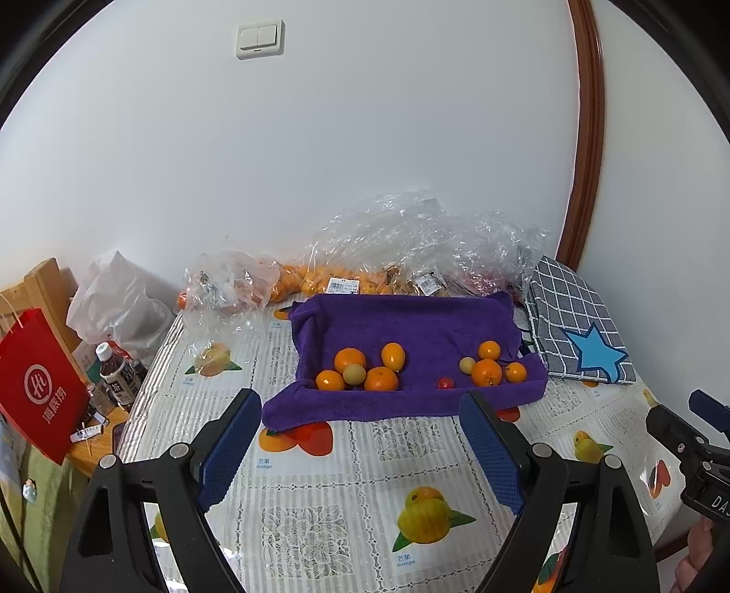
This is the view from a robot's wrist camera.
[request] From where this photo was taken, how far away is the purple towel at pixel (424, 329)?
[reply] 17.8 inches
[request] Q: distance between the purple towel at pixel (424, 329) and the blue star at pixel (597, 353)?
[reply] 13.5 inches
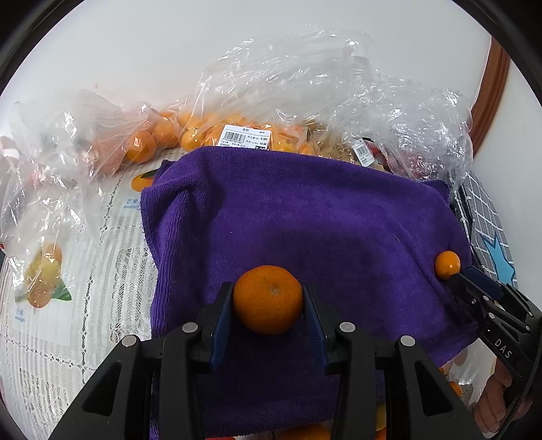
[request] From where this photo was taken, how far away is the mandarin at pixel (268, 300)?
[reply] 4.0 inches
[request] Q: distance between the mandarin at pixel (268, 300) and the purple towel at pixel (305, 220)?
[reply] 4.1 inches
